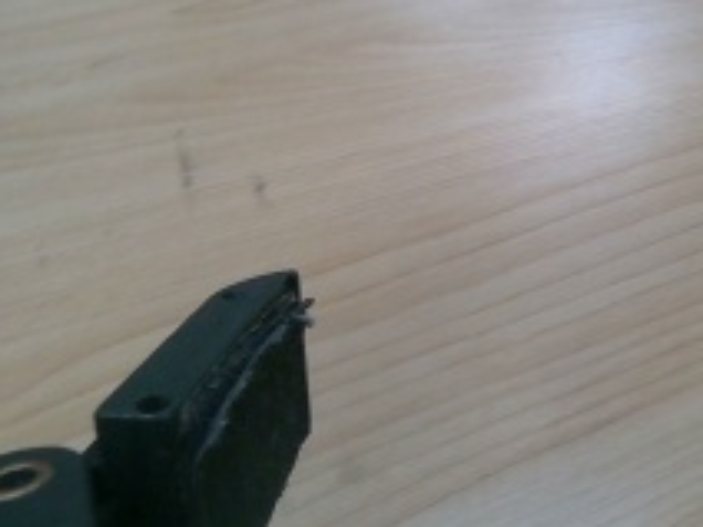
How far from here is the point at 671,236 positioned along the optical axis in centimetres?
19.2

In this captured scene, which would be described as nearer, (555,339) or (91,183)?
(555,339)

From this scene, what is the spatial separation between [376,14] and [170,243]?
5.22 inches

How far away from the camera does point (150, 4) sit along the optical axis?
0.305 m

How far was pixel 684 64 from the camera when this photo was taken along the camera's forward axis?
0.806 feet

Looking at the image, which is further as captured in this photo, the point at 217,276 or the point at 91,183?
the point at 91,183

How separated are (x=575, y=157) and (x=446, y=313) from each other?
73 mm

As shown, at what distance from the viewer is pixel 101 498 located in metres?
0.071

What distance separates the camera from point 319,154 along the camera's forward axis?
23.3 centimetres

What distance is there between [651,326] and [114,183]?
163 mm

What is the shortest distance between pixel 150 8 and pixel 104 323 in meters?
0.160

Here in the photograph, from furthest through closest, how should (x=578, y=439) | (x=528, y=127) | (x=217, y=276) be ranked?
(x=528, y=127) → (x=217, y=276) → (x=578, y=439)

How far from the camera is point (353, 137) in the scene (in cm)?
23.6

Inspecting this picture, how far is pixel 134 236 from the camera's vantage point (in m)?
0.216

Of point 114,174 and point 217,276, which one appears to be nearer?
point 217,276

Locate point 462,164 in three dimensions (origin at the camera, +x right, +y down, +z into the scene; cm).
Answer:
(3.5, -3.1, 22.3)

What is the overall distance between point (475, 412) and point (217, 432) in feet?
0.332

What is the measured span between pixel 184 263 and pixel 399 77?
0.103m

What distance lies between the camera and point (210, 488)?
73 mm

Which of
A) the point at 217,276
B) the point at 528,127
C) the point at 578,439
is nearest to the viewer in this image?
the point at 578,439

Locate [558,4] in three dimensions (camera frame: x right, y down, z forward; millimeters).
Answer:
(83, -104, 280)

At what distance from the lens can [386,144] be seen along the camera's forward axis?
0.233 m

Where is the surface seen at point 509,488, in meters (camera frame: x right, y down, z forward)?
(0.034, 0.049, 0.151)
